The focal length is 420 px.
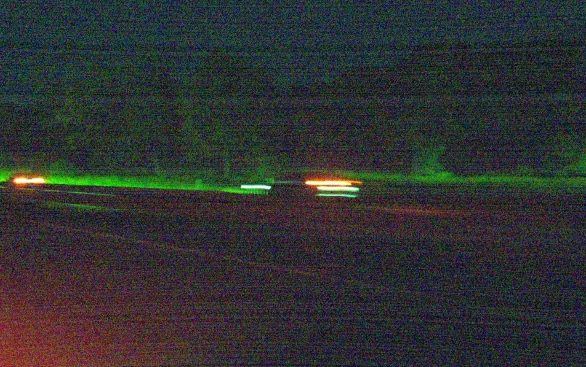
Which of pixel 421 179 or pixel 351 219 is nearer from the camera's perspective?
pixel 351 219

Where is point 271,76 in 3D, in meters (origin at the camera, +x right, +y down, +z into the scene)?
(-2.81, -13.26, 52.90)

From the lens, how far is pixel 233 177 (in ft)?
144

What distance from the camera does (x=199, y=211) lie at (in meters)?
8.31

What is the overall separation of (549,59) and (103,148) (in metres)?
69.4

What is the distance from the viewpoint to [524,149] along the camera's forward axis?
36.2 metres

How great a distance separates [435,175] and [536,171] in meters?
8.40

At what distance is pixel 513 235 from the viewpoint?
5200mm

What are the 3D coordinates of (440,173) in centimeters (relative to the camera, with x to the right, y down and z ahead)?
(1454, -101, 4305)

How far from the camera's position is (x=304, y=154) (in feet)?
170

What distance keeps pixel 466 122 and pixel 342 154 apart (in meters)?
23.5

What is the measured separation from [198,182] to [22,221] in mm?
33617

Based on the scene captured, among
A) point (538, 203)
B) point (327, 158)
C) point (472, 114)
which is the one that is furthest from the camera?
point (472, 114)

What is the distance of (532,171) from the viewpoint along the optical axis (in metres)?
37.9

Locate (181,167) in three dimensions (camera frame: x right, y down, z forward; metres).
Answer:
(-15.35, -2.16, 56.66)

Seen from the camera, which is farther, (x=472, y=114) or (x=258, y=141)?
(x=472, y=114)

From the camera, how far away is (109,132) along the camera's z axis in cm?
5891

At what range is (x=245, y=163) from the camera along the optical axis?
48.1m

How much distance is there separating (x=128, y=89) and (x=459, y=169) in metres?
45.0

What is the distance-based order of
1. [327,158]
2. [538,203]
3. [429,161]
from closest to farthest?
[538,203]
[429,161]
[327,158]

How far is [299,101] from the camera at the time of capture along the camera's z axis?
249ft

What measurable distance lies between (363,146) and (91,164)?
48.0 metres
